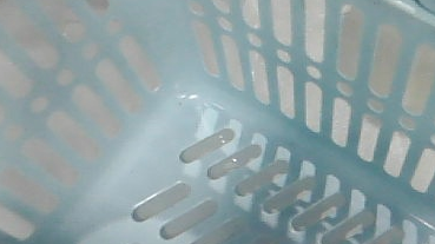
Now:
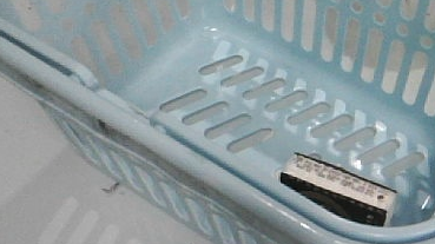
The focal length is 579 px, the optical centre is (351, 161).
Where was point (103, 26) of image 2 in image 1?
[39, 144]
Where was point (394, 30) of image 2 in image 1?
[427, 138]
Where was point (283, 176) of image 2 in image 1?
out of view
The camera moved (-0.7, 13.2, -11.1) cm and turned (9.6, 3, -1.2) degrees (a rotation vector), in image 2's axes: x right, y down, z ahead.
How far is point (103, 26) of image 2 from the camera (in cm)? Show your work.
In image 1: (39, 144)
Lens distortion: small
Corrected for the turn = (39, 144) rotated by (-9.6, -3, 1.2) degrees = (-5, 235)
Parallax in y = 235 - 26 = 209 px
Pixels from centre = 235 - 161 = 74 px
Depth = (focal length · move down - pixels from centre · move ahead) / parallax = (579 · 13.2 - 74 · (-11.1)) / 209 = (7642.8 - (-821.4)) / 209 = 8464.2 / 209 = 40.5 cm
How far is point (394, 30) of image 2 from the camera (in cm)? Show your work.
In image 1: (427, 138)
Lens distortion: small
Corrected for the turn = (427, 138) rotated by (-9.6, -3, 1.2) degrees = (396, 237)
Parallax in y = 237 - 30 = 207 px
Pixels from centre = 237 - 161 = 76 px
Depth = (focal length · move down - pixels from centre · move ahead) / parallax = (579 · 13.2 - 76 · (-11.1)) / 207 = (7642.8 - (-843.6)) / 207 = 8486.4 / 207 = 41.0 cm
